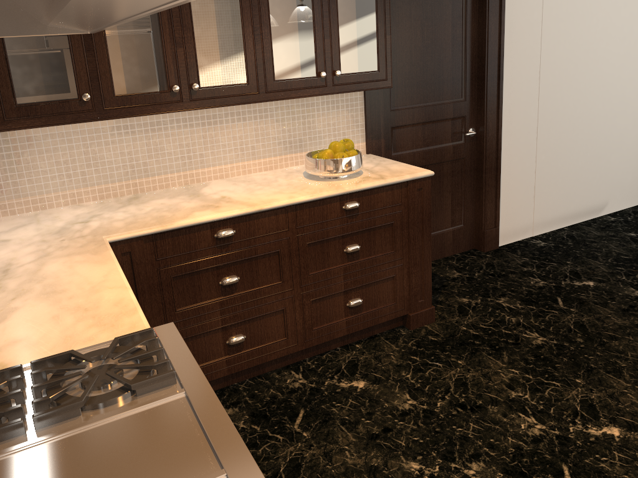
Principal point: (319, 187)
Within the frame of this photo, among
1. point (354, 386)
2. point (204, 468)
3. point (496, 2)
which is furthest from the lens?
point (496, 2)

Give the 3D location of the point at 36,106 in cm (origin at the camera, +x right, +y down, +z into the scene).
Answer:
(-118, -34, 230)

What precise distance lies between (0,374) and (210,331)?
1.35 m

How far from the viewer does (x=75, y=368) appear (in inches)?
49.2

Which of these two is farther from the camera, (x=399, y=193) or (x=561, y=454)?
(x=399, y=193)

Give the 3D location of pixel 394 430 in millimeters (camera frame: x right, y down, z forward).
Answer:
(320, 1039, 2346)

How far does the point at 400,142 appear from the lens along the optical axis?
3722 mm

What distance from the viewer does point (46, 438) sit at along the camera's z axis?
3.48 feet

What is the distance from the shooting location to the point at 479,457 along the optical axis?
217 centimetres

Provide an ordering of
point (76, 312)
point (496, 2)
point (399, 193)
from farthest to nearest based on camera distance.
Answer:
point (496, 2), point (399, 193), point (76, 312)

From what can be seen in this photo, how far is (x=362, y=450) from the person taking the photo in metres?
2.24

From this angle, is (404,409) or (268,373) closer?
(404,409)

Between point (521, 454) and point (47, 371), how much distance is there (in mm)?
1805

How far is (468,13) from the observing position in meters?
3.75

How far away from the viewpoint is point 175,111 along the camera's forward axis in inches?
101

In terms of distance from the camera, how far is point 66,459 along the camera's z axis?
3.32 feet

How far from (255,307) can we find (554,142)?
113 inches

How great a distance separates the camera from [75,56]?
7.65 ft

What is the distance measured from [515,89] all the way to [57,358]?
3.57 meters

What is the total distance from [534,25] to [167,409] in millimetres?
3759

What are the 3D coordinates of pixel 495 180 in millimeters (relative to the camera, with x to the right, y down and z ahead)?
(1303, -46, 4073)

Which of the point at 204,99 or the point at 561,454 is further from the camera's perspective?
the point at 204,99

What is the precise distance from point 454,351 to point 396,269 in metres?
0.52
